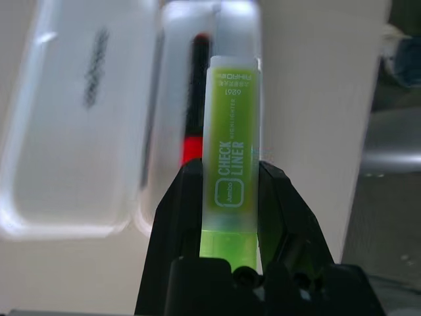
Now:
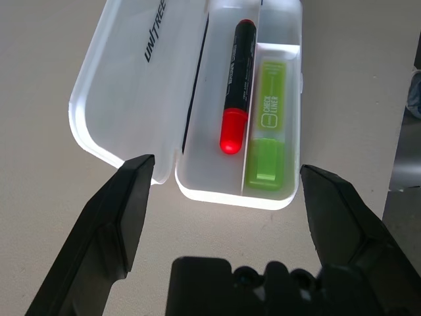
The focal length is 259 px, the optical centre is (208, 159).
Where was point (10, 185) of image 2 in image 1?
out of view
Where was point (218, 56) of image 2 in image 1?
[176, 74]
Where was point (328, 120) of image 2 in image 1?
[293, 137]
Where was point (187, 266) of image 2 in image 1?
on the gripper
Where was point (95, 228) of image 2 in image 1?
on the gripper
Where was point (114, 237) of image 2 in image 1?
on the gripper
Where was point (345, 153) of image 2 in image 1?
[310, 172]
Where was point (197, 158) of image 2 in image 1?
[162, 190]
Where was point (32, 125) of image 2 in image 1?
out of view
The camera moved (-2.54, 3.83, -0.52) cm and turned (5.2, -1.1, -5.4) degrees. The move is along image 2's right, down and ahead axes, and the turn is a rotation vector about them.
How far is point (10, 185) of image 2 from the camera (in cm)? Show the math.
Same point in image 1: out of view, so can't triangulate
Depth ≈ 20.6 cm
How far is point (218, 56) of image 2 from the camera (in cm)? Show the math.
Same point in image 1: (176, 74)
Lens distortion: small
Corrected for the turn = (176, 74) rotated by (-5.2, 1.1, 5.4) degrees = (189, 97)
Parallax in y = 97 - 56 = 41 px
Pixels from centre = 97 - 159 = -62 px
Depth = (focal length * move down - pixels from centre * move ahead) / parallax = (259 * 3.83 - (-62) * (-0.52)) / 41 = (991.97 - 32.24) / 41 = 959.73 / 41 = 23.4 cm
